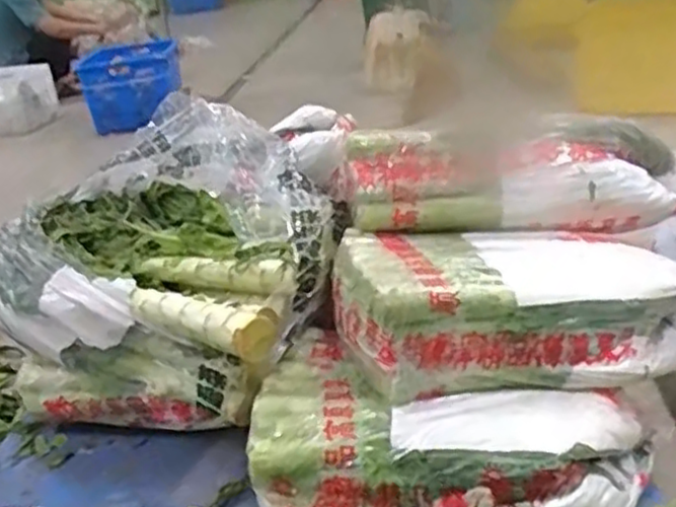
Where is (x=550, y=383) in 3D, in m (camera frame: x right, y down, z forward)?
(0.263, 0.161, 0.922)

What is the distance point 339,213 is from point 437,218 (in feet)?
0.503

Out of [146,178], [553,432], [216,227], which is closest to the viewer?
[553,432]

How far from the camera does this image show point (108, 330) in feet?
3.647

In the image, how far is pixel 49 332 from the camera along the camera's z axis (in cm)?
114.9

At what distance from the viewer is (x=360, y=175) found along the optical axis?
111.2cm

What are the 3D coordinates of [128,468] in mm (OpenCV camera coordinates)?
(-315, 324, 1122)

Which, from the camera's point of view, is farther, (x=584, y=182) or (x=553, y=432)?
(x=584, y=182)

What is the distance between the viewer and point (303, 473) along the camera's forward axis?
0.877 meters

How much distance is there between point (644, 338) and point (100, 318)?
753mm

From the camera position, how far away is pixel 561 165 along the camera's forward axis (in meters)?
1.058

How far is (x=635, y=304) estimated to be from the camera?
36.45 inches

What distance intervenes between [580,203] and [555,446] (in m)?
0.350

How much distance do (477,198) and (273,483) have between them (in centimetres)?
48.4

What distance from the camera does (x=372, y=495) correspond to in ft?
2.819

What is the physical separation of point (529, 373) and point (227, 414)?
414 mm

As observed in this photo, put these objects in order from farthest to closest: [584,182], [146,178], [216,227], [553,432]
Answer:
[146,178], [216,227], [584,182], [553,432]

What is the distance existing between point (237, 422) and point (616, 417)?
49.8 cm

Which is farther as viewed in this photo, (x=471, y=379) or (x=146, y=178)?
(x=146, y=178)

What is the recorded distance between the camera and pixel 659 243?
1.181 meters

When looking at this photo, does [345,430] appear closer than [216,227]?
Yes

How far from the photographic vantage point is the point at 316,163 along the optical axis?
50.17 inches

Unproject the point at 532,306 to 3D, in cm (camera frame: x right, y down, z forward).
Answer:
(23.4, 6.4, 89.8)
